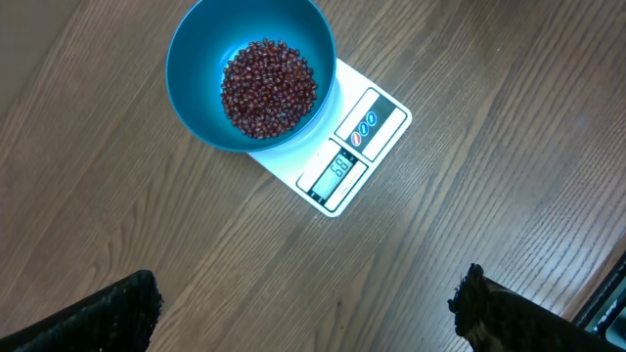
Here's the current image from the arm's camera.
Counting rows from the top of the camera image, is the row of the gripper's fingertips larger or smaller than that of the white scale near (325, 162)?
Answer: Larger.
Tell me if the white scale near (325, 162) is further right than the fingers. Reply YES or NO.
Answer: YES.
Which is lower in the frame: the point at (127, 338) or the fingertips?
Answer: The point at (127, 338).
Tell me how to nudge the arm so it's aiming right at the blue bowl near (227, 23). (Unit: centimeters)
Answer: 9.3 cm left / 7.0 cm up.
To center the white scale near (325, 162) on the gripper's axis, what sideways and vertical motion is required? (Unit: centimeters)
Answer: 1.3 cm right / 7.3 cm down.
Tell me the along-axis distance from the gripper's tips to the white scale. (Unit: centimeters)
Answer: 26.3 cm.
